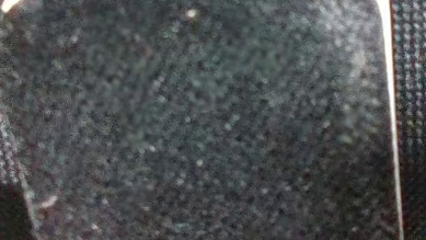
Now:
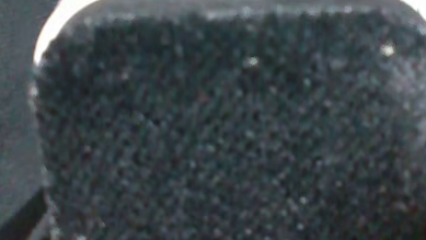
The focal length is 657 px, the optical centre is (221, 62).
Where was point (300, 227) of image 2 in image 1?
moved
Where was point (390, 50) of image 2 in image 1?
moved
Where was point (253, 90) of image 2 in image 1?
moved
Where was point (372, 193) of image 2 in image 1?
moved
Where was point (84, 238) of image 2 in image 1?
moved
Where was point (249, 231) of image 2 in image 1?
moved
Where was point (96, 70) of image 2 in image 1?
moved
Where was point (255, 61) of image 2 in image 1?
moved
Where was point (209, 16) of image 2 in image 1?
moved
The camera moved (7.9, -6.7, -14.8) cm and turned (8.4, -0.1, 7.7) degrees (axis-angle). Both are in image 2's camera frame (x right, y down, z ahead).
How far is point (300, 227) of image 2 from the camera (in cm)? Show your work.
In image 1: it moved, so can't triangulate
Depth by eye ≈ 9.0 cm
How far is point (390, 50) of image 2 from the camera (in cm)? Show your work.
In image 1: it moved, so can't triangulate
Depth by eye ≈ 8.2 cm
